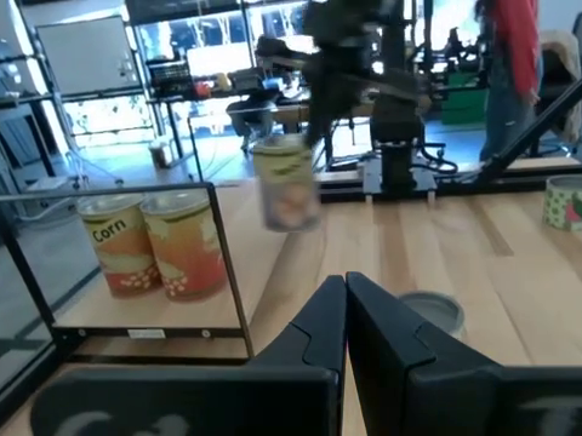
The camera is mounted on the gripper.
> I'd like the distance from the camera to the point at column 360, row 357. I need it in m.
0.085 m.
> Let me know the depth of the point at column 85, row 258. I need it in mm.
2504 mm.
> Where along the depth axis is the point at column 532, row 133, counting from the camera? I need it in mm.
624 mm.
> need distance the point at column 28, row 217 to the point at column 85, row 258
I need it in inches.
44.5 in.
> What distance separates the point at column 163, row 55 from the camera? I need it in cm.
362.8 cm.
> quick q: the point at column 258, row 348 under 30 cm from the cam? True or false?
False.
